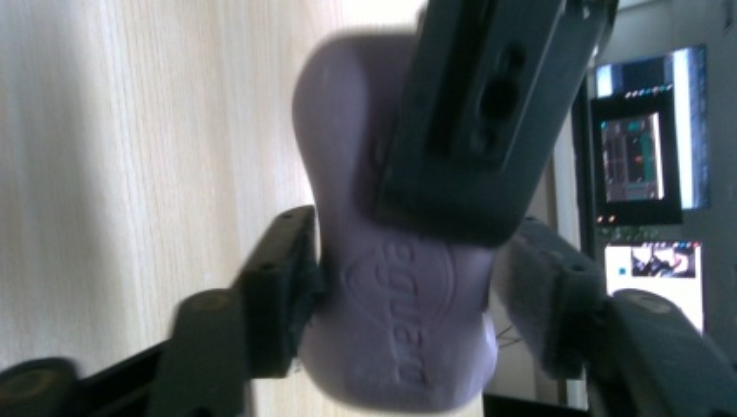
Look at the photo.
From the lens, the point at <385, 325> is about 8.0 centimetres away.
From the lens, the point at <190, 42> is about 16.5 centimetres away.
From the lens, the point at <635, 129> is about 188.7 centimetres away.
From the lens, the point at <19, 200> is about 11.5 centimetres away.
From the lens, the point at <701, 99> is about 210.6 centimetres away.
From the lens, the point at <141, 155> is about 14.6 centimetres away.
